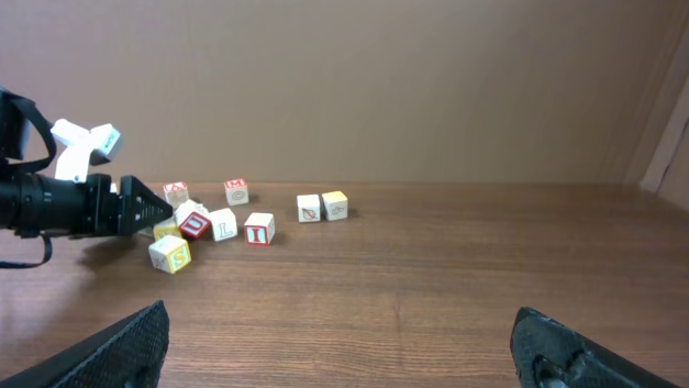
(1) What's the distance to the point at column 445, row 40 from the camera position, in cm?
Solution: Approx. 53.9 centimetres
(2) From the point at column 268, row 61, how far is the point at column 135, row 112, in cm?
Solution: Approx. 24.2 centimetres
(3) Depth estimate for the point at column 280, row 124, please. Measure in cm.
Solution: Approx. 59.6 centimetres
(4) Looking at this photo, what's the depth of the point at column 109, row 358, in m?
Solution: Approx. 0.070 metres
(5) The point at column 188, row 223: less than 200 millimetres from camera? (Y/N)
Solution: N
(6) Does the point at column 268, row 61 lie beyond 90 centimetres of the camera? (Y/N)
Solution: N
